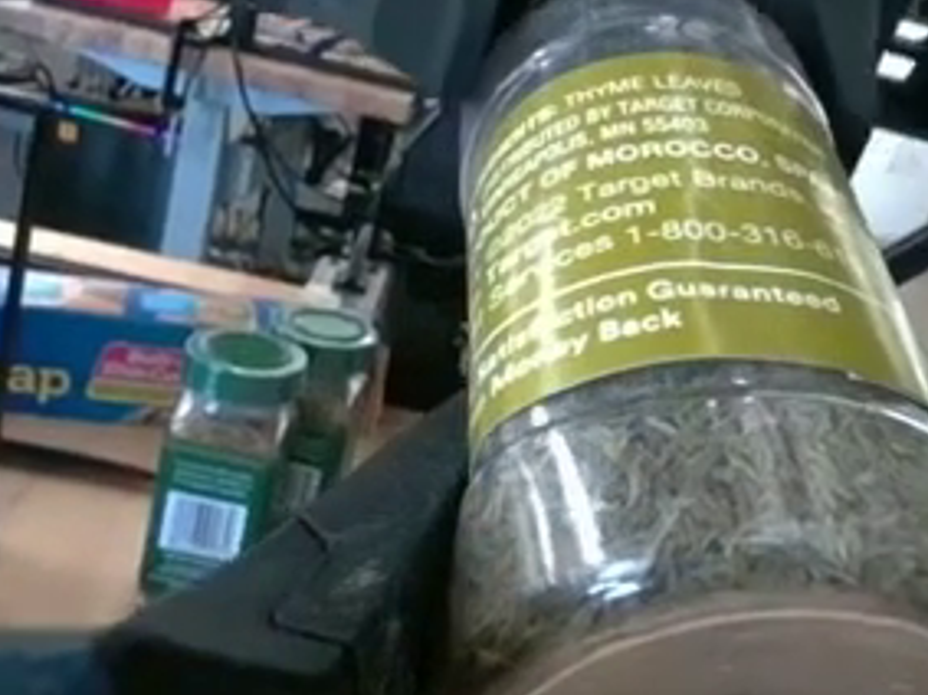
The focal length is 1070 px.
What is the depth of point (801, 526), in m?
0.072
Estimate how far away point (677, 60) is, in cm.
11.5
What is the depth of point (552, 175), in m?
0.106
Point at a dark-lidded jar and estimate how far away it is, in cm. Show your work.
Location: (218, 470)
Opposite edges: (160, 455), (279, 479)
Apparent size = √((279 - 160)² + (479 - 455)²) = 121 px
True size ≈ 4.3 cm
Depth = focal length · true size / apparent size = 1070 · 4.3 / 121 = 38.0 cm
